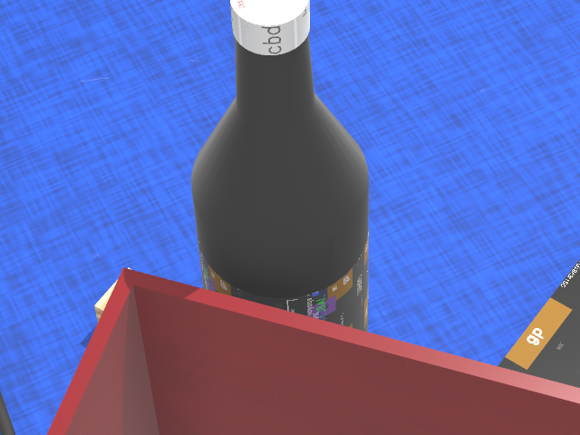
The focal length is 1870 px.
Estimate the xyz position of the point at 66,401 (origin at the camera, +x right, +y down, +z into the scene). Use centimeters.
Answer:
(-9.0, 7.4, 75.7)

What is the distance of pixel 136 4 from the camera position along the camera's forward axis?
110.9 centimetres

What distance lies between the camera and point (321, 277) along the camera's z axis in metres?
0.801

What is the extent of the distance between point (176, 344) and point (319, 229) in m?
0.091

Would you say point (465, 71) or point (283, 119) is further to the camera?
point (465, 71)

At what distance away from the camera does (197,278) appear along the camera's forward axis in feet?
3.263

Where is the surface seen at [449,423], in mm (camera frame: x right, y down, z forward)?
(68, 88, 796)

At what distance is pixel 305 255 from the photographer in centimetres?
78.3

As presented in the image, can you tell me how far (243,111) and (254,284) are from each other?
0.089 metres

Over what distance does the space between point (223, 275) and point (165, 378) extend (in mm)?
66

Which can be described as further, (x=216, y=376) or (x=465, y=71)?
(x=465, y=71)

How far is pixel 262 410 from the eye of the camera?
842mm

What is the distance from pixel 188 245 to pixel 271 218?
9.55 inches

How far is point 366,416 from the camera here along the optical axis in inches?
32.08

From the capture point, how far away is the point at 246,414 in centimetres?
85.0

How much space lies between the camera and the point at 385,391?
0.792 meters

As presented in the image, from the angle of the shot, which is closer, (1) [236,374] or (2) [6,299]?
(1) [236,374]
